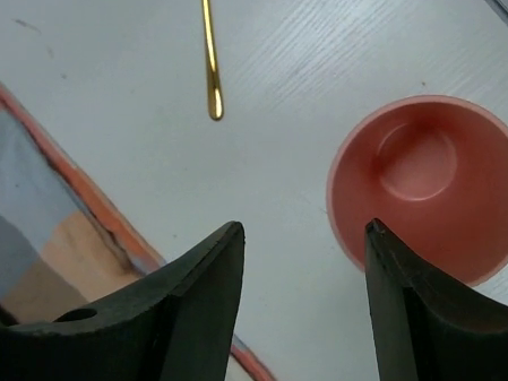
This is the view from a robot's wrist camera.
Question: How much does the wrist need to advance for the fingertips to be even with the cloth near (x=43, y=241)?
a) 0.049 m
b) 0.107 m
c) 0.233 m
Answer: b

Question: How much more forward travel do the fingers need to be level with the gold spoon?
a) 0.191 m
b) 0.827 m
c) 0.092 m
d) 0.397 m
Answer: a

Question: Left or right of the gripper: the gold spoon?
a) left
b) right
Answer: a

